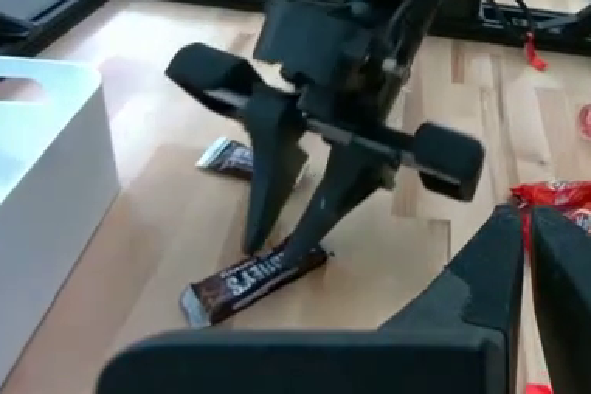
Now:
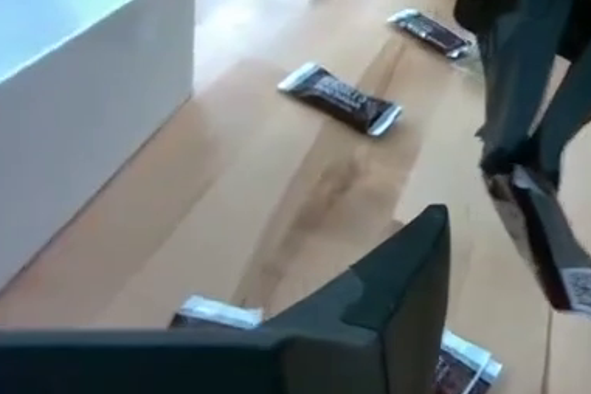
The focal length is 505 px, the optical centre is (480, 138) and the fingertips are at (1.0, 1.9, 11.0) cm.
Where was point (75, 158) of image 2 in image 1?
[35, 275]
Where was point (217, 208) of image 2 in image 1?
[166, 286]
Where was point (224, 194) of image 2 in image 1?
[168, 272]
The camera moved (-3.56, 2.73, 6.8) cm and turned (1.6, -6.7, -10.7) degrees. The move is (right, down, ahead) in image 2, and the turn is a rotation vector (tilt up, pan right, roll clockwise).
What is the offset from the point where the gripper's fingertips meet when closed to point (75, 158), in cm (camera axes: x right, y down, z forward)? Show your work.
Match in image 1: (35, 275)
Lens distortion: small
Without the rotation = (35, 275) rotated by (-1.6, 6.7, 10.7) degrees = (112, 204)
Shift in y = 204 - 158 = 46 px
Pixels from centre = 204 - 138 = 66 px
Depth = (focal length · move down - pixels from centre · move ahead) / shift = (505 · 2.73 - 66 · 6.8) / 46 = (1378.65 - 448.8) / 46 = 929.85 / 46 = 20.2 cm
Right of the camera ≈ -16.5 cm
Down from the camera ≈ 0.8 cm
Offset = (right, down, depth) - fingertips = (-16.5, 0.8, 20.2) - (1.0, 1.9, 11.0) = (-17.5, -1.1, 9.2) cm
Between the fingers? no
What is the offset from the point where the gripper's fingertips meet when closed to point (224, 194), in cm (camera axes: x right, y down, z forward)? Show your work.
Match in image 1: (168, 272)
Lens distortion: small
Without the rotation = (168, 272) rotated by (-1.6, 6.7, 10.7) degrees = (224, 226)
Shift in y = 226 - 194 = 32 px
Pixels from centre = 226 - 138 = 88 px
Depth = (focal length · move down - pixels from centre · move ahead) / shift = (505 · 2.73 - 88 · 6.8) / 32 = (1378.65 - 598.4) / 32 = 780.25 / 32 = 24.4 cm
Right of the camera ≈ -12.5 cm
Down from the camera ≈ 2.8 cm
Offset = (right, down, depth) - fingertips = (-12.5, 2.8, 24.4) - (1.0, 1.9, 11.0) = (-13.5, 0.9, 13.4) cm
Between the fingers? no
